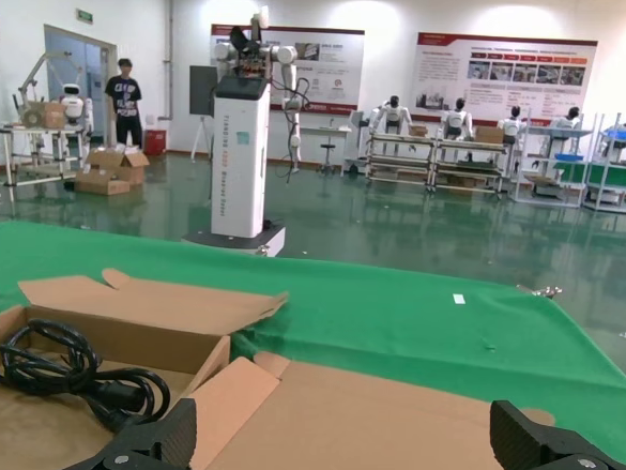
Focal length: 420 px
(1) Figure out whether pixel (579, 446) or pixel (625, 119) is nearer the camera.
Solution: pixel (579, 446)
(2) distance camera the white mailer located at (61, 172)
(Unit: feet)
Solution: No white mailer in this image
